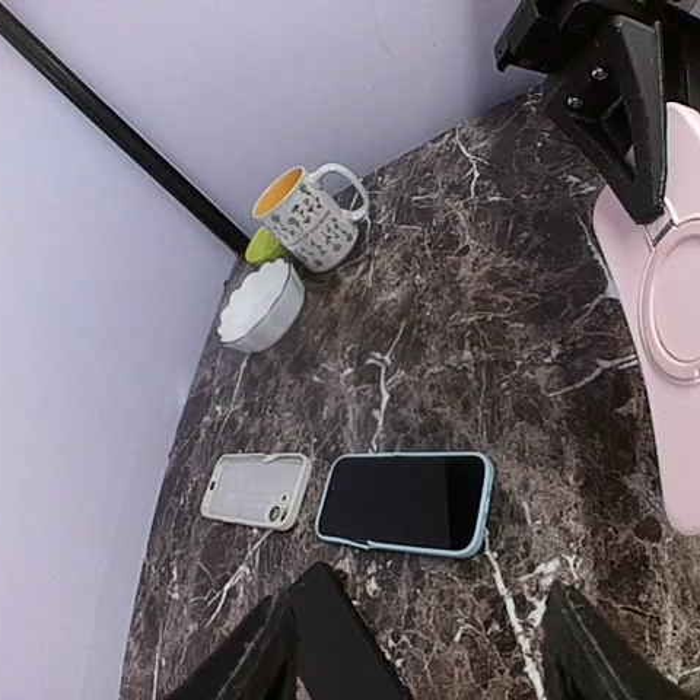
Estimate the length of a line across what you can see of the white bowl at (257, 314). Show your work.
Actual size ≈ 12.6 cm
Edges: (227, 344), (297, 274)
Apparent size = √((297 - 227)² + (344 - 274)²) = 99 px
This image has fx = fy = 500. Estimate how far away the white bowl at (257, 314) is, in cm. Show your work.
Depth = focal length × actual size / apparent size = 500 × 12.6 / 99 = 63.6 cm
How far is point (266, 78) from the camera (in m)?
0.694
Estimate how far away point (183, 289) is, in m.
0.800
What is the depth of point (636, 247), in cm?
18.4
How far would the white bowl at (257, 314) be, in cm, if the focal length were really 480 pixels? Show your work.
Depth = focal length × actual size / apparent size = 480 × 12.6 / 99 = 61.1 cm
